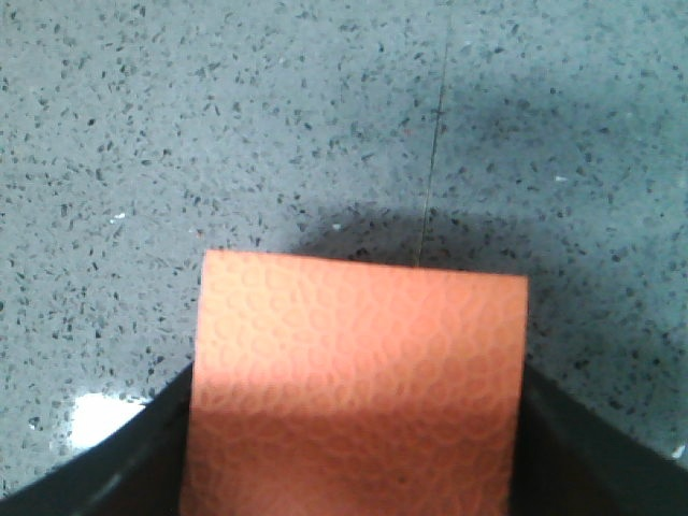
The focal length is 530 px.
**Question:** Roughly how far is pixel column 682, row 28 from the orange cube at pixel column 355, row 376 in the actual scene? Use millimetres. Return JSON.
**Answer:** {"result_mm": 152}

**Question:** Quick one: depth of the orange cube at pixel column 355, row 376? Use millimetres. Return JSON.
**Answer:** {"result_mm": 94}

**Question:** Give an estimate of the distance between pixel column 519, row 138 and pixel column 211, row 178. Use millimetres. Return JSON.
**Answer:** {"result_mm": 95}

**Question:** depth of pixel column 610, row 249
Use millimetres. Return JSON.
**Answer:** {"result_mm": 157}

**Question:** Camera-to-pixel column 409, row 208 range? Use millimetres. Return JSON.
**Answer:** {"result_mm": 161}

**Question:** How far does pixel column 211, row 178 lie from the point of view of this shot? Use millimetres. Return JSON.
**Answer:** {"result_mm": 164}

